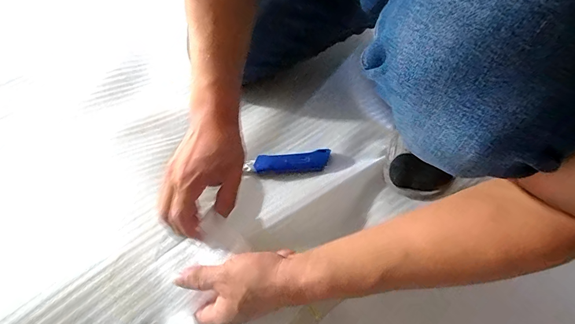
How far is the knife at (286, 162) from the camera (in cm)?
53.5
